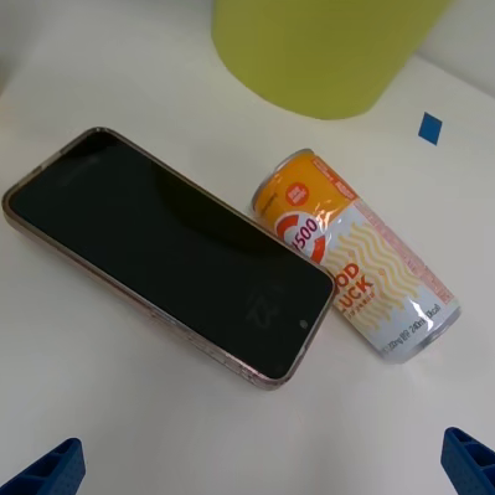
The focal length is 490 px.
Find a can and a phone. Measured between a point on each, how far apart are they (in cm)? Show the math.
Can: at (377, 284), depth ≈ 26.7 cm
Phone: at (233, 289), depth ≈ 24.5 cm
Difference in the image plane ≈ 7.7 cm
Depth difference = 26.7 - 24.5 = 2.2 cm
Straight-line distance = sqrt(difference in the image plane^2 + depth difference^2) = sqrt(7.7^2 + 2.2^2) = 8.0 cm
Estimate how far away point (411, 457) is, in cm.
27.5
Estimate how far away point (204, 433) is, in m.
0.245
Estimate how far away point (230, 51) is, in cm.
37.0
